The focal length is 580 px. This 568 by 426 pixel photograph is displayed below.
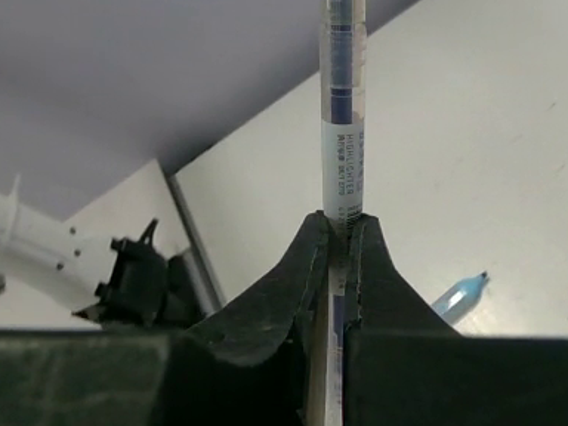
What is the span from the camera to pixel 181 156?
90.9 centimetres

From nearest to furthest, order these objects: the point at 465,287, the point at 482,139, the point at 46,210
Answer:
1. the point at 465,287
2. the point at 482,139
3. the point at 46,210

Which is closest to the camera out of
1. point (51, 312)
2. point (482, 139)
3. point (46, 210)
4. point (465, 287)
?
point (465, 287)

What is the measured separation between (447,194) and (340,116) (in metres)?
0.523

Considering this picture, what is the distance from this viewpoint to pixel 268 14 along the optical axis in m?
0.807

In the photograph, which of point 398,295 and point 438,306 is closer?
point 398,295

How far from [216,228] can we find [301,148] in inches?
5.89

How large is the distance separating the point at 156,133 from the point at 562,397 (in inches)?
34.20

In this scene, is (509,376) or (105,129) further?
(105,129)

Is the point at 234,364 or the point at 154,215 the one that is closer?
the point at 234,364

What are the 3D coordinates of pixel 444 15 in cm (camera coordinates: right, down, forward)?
(22.6, -27.9, 77.8)

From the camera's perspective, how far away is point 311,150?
30.01 inches

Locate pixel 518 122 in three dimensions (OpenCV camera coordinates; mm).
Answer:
(267, -103, 628)

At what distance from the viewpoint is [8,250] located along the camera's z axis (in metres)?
0.522

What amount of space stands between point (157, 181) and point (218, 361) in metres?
0.837

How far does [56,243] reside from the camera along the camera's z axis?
54.8 centimetres

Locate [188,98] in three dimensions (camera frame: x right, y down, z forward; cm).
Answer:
(-13.5, -16.6, 84.9)

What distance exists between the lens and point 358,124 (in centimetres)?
13.2

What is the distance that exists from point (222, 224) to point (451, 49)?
37.9 cm

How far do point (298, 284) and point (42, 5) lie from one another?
2.338ft

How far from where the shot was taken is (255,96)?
88.6 centimetres

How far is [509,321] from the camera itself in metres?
0.521

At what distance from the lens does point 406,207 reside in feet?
2.107
